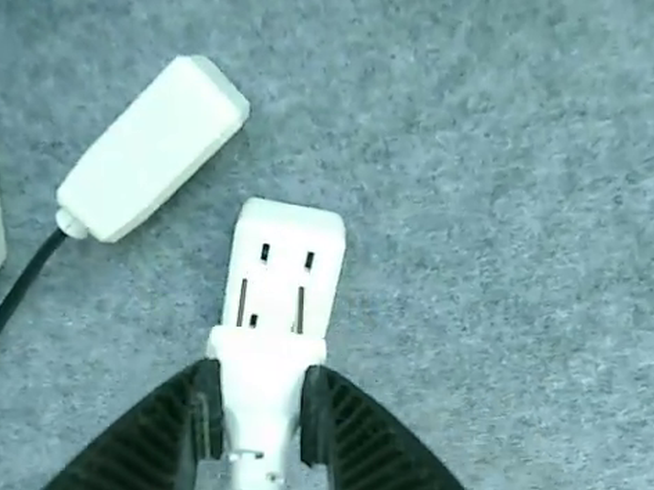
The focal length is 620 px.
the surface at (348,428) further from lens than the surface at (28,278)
No.

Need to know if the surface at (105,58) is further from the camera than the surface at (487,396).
No.

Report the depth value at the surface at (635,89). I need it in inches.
~6.9 inches.

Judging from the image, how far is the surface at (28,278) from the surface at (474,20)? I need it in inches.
~5.6 inches.

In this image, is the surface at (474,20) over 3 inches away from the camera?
Yes.

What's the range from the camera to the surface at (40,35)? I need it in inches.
~6.5 inches.

